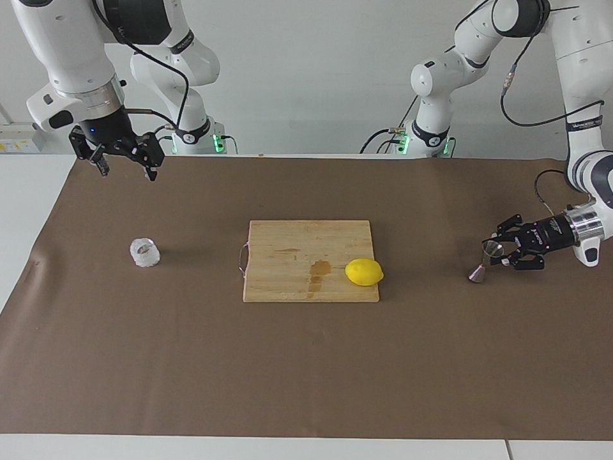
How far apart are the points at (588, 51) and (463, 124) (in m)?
1.234
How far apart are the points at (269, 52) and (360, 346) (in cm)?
126.8
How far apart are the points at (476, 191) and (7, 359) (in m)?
1.270
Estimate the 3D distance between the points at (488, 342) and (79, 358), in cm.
92.2
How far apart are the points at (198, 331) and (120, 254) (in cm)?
31.4
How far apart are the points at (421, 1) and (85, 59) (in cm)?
136.0
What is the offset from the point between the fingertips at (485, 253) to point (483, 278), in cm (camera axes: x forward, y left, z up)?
6.9, -2.5, -6.6
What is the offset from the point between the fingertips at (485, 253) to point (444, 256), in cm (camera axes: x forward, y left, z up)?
11.5, 5.5, -1.4
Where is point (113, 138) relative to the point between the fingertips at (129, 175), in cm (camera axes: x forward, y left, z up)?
-12.1, -2.7, 4.1
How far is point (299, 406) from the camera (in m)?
0.817
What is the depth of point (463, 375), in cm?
85.8
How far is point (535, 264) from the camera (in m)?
0.851
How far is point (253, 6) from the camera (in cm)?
147.7
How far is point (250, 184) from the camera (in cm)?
118.4
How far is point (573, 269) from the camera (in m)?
1.021
